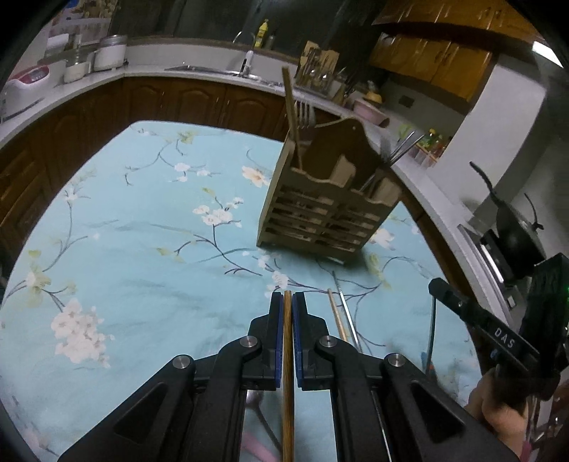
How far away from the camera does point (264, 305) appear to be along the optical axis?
0.765 ft

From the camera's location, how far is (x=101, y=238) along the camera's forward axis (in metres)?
0.200

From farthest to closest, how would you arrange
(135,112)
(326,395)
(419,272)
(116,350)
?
(135,112)
(419,272)
(326,395)
(116,350)

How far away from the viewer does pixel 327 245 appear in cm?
29.8

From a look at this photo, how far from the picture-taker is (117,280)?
0.182 metres

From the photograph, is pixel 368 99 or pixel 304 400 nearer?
pixel 304 400

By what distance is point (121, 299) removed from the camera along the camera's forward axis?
0.564 feet

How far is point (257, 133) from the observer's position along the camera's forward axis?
125.2 centimetres

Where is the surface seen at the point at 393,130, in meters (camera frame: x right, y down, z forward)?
(0.859, -0.924, 1.474)

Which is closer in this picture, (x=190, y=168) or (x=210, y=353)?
(x=210, y=353)

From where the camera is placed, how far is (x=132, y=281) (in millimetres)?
190

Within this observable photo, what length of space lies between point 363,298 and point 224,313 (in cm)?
19.1

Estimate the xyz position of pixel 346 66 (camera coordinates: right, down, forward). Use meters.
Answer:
(0.520, -1.568, 1.412)

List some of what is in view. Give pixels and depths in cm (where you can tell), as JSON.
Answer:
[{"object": "metal chopstick", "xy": [347, 312], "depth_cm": 26.5}, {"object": "wooden chopstick", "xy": [287, 372]}, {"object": "tablecloth", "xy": [142, 248], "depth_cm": 21.8}, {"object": "sink", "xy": [212, 70]}, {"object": "spoon", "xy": [260, 411], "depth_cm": 15.6}, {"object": "slatted wooden utensil holder", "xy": [325, 209], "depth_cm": 25.2}]

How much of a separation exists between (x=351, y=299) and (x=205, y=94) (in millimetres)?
1311

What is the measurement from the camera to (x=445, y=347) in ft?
0.916

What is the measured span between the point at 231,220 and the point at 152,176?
166mm

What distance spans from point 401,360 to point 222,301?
19.3cm
